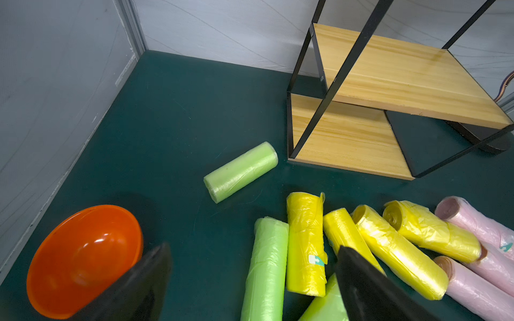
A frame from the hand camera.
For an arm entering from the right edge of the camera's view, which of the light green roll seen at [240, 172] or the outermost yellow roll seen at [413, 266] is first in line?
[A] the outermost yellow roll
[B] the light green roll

A

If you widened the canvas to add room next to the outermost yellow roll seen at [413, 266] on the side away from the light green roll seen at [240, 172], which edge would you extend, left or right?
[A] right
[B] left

A

